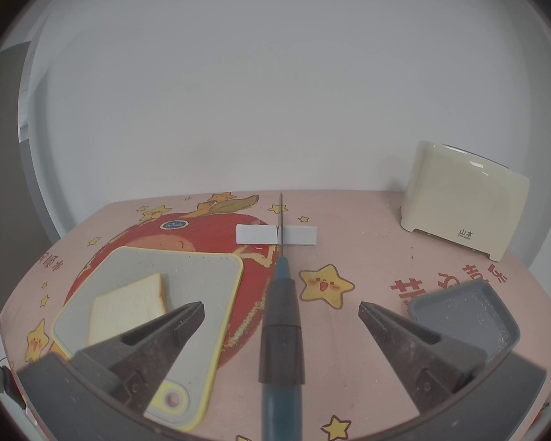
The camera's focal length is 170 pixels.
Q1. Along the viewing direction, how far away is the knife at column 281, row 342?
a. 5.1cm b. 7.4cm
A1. b.

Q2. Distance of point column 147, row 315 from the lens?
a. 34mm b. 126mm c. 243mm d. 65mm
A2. b.

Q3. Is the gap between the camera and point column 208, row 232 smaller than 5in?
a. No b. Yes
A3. a.

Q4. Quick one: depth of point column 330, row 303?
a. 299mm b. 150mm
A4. b.

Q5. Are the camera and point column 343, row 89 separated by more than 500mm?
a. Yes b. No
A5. b.

